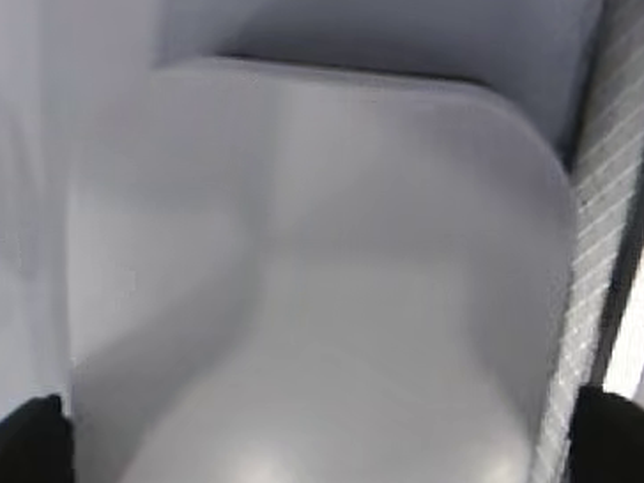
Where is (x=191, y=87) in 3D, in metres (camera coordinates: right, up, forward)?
(-0.015, 0.018, 0.104)

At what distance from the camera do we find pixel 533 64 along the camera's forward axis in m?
0.121

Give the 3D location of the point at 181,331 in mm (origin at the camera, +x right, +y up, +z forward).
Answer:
(-18, -12, 112)

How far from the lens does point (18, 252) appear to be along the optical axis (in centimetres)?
14.8

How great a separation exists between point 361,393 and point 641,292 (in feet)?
0.163

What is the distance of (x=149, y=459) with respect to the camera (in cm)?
11.8

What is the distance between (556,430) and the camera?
0.143m

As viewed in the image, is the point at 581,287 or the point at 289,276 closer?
the point at 289,276

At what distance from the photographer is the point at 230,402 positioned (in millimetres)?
114

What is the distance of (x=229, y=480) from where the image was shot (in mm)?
118

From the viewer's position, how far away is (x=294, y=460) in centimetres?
11.5

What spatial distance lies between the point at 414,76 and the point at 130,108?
0.042 meters

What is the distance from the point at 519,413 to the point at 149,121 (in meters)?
0.058

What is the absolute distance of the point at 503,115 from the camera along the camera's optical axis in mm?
100

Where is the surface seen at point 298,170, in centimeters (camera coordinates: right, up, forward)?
(-0.3, 0.8, 10.4)

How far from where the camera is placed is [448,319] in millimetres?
106

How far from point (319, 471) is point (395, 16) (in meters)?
0.063

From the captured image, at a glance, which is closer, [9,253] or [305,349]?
[305,349]

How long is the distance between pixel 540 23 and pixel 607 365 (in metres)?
0.055

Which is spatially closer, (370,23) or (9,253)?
(370,23)

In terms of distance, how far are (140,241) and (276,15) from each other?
39mm
